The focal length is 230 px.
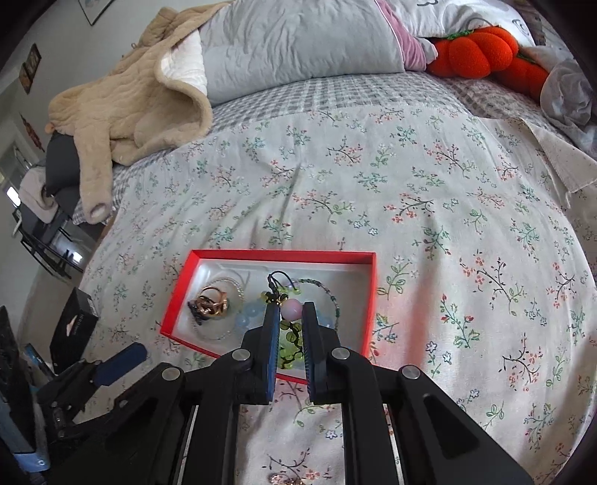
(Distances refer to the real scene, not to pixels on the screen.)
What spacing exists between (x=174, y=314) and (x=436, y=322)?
24.1 centimetres

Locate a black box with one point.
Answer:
(73,325)

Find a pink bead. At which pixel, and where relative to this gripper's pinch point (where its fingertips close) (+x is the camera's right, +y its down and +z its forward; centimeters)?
(292, 310), offset (-0.1, -0.4, -0.2)

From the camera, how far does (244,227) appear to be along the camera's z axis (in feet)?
0.959

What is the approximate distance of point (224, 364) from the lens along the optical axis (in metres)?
0.069

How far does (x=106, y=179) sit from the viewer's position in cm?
64.8

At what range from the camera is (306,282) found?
0.177 m

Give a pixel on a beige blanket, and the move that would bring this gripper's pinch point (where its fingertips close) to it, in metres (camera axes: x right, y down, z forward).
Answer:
(123,101), offset (-0.715, -0.678, 0.484)

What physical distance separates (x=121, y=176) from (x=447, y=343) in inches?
39.10

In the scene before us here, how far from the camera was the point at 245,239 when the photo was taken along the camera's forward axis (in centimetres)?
27.8

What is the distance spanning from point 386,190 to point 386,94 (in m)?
0.254

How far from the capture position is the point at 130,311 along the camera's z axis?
28.7cm

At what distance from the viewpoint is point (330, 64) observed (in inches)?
17.90

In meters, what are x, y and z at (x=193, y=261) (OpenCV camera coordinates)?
(-0.104, 0.010, 0.227)

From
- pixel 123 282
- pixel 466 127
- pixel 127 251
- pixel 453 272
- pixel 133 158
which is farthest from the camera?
pixel 133 158

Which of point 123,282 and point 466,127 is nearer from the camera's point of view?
point 466,127

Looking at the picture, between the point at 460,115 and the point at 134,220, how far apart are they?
713 millimetres

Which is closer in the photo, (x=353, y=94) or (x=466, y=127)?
(x=466, y=127)

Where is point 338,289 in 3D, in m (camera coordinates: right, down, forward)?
(0.034, 0.027, 0.163)

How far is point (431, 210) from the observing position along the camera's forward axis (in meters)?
0.215
